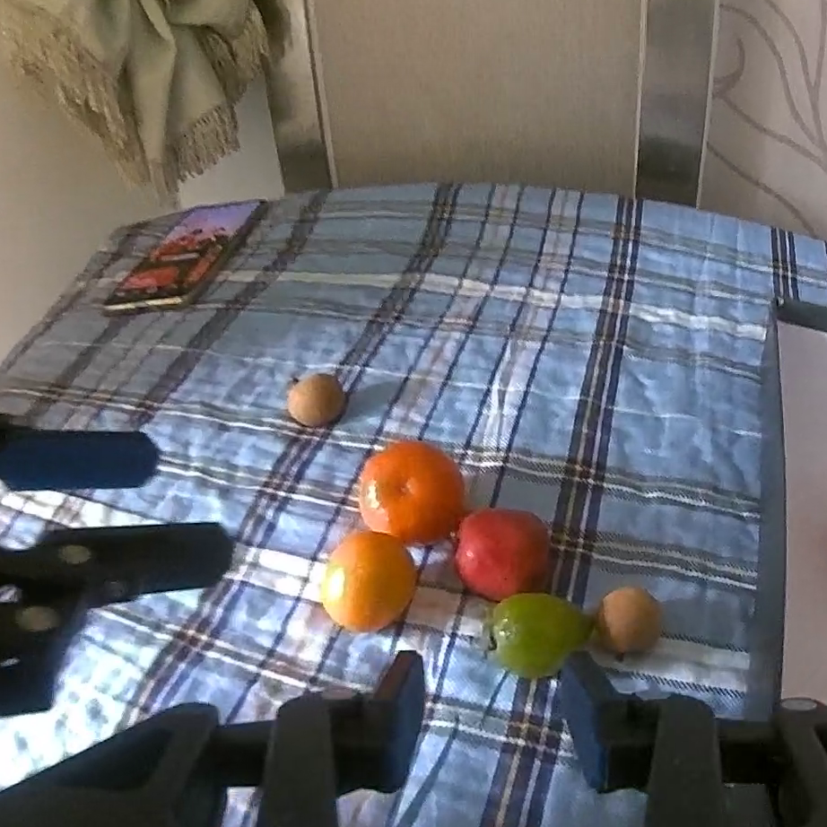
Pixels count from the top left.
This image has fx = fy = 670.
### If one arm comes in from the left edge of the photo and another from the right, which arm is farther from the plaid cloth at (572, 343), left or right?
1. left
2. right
1.

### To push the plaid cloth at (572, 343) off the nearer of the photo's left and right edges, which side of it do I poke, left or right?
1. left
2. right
1.

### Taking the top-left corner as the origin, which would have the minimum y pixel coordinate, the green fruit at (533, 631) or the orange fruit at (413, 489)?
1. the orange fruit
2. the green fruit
1.

